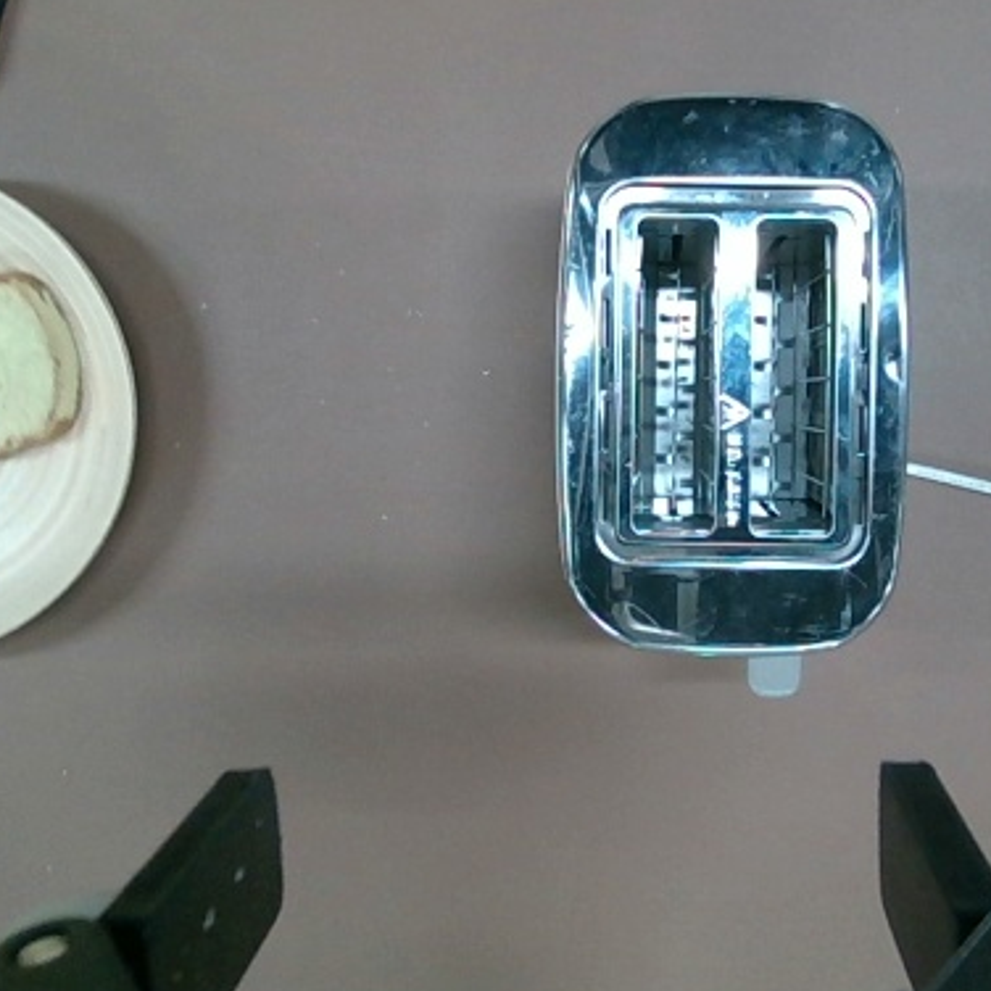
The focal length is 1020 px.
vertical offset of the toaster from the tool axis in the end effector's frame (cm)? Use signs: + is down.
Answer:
-2.7
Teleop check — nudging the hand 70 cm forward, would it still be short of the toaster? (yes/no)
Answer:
No
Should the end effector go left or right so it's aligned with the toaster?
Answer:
right
